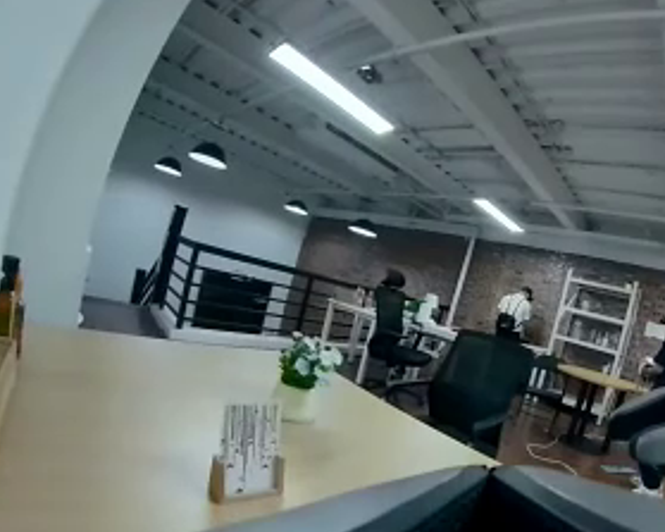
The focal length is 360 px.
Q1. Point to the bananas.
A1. I can't tell, because I don't see any bananas.

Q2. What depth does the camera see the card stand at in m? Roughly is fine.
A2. That's 0.5 meters.

